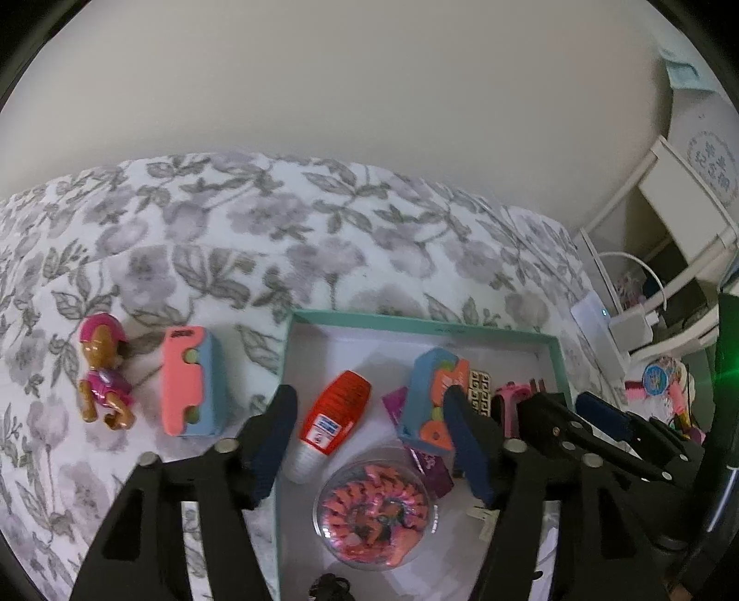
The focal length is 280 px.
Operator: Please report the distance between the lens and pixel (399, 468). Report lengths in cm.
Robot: 15.1 cm
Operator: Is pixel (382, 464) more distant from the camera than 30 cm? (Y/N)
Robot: N
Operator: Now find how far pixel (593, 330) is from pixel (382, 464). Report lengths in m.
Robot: 0.298 m
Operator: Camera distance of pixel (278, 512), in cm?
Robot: 12.7 cm
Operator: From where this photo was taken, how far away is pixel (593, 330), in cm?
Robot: 26.5 cm
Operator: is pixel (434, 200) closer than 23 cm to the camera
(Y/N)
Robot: N
